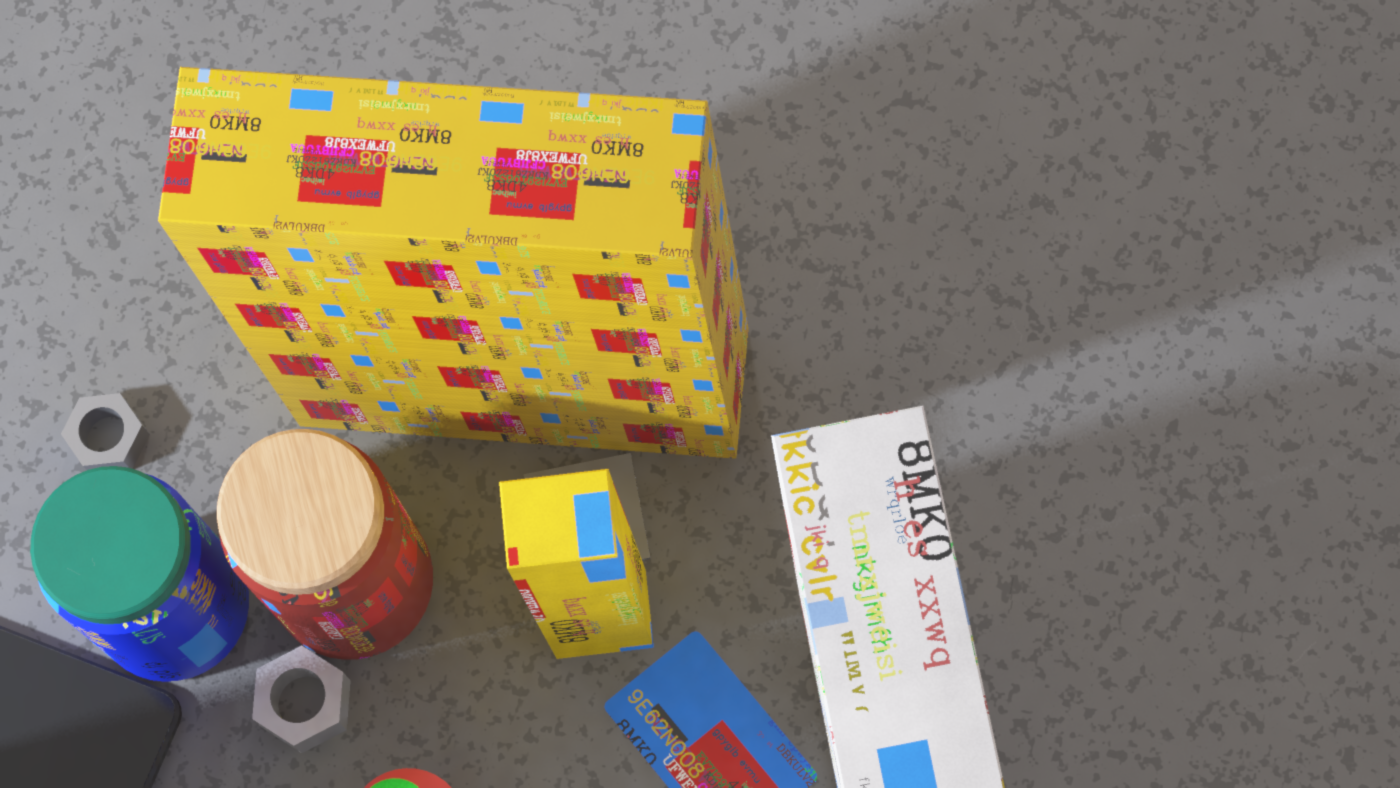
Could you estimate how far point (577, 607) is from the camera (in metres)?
1.403

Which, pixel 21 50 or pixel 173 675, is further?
pixel 21 50

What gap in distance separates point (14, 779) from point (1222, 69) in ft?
2.075

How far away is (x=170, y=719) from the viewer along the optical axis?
149.5 cm

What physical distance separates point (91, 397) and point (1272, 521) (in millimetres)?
532

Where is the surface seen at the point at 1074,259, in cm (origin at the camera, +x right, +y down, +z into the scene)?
(17.0, -6.1, 153.4)

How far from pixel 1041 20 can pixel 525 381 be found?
12.56 inches

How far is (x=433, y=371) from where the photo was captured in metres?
1.423

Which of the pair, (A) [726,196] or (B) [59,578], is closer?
(B) [59,578]

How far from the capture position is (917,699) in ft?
3.875

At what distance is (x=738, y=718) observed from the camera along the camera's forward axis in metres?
1.486

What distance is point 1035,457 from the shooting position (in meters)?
1.510

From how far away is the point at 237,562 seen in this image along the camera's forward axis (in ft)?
4.513

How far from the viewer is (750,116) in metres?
1.563

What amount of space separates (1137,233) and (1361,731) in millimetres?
246

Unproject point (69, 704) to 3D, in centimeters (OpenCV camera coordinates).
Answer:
(-28.0, 13.8, 150.0)

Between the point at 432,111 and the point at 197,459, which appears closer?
the point at 432,111
